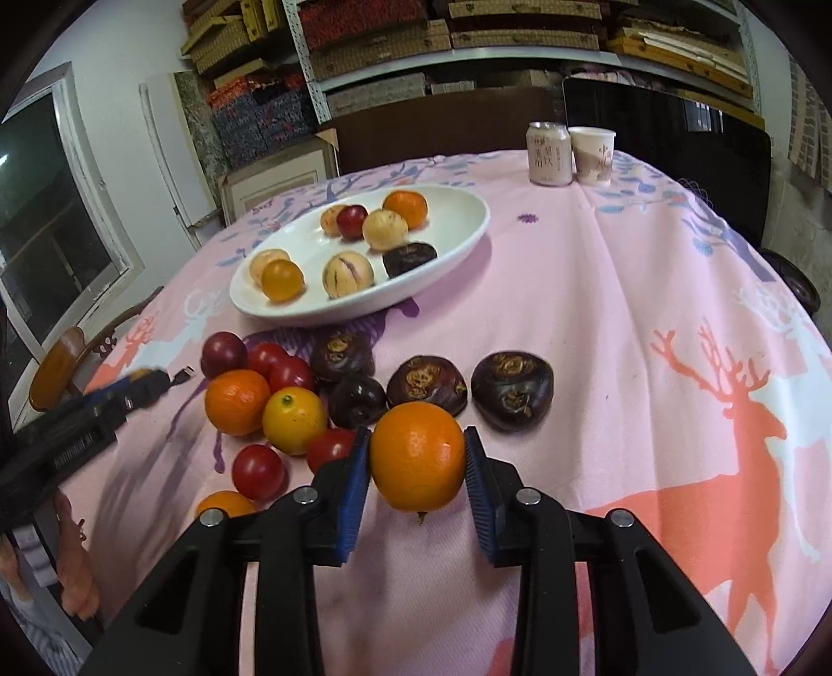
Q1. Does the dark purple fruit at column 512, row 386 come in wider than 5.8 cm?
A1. no

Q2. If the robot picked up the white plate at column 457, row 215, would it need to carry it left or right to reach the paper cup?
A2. right

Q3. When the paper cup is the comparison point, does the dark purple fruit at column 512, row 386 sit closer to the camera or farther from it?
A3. closer

